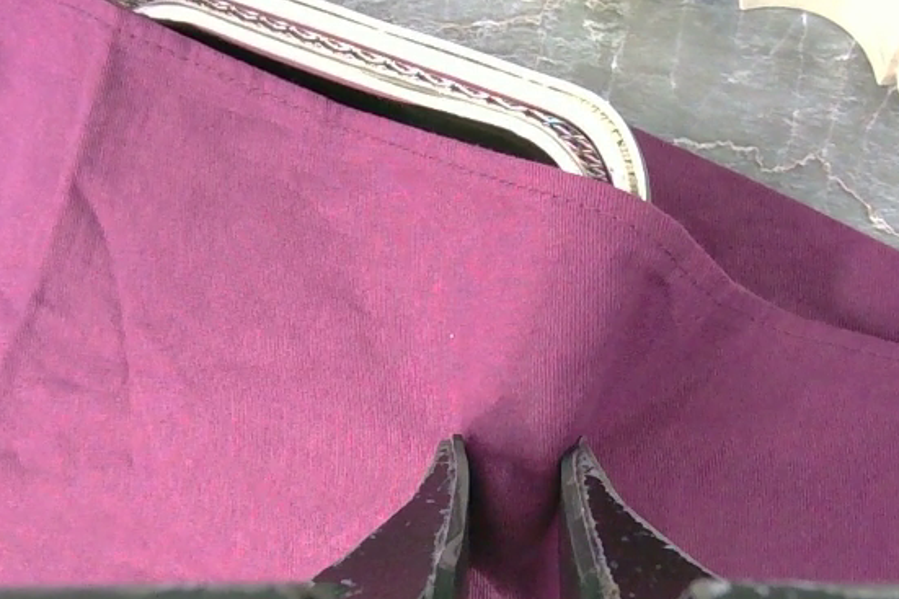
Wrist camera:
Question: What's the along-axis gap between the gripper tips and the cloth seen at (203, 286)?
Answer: About 5.7 cm

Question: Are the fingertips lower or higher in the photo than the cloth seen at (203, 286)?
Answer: Lower

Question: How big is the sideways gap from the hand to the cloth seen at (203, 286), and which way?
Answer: Left 8.6 cm

